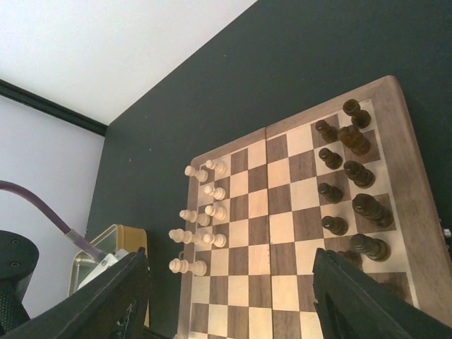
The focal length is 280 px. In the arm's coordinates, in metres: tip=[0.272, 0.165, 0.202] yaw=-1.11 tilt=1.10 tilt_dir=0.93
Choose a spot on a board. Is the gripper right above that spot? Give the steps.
Board: pixel (282, 234)
Where the gripper would land: (389, 289)
Gap right in the image ≈ -0.079 m
Gap up in the image ≈ 0.055 m
Image right, in the arm's axes = (cos(yaw), sin(yaw)) = (cos(-1.11), sin(-1.11)) = (0.445, -0.896)
Image up, in the arm's axes = (-sin(yaw), cos(yaw)) = (0.896, 0.445)
Move = gap right × image right + gap up × image up = -0.079 × (0.445, -0.896) + 0.055 × (0.896, 0.445) = (0.014, 0.095) m
Goal = tip + move = (0.272, 0.165) + (0.014, 0.095) = (0.286, 0.260) m
Length of the move = √(0.014² + 0.095²) = 0.096 m
Lined up (within 0.02 m)? 0.096 ≥ 0.02, so no
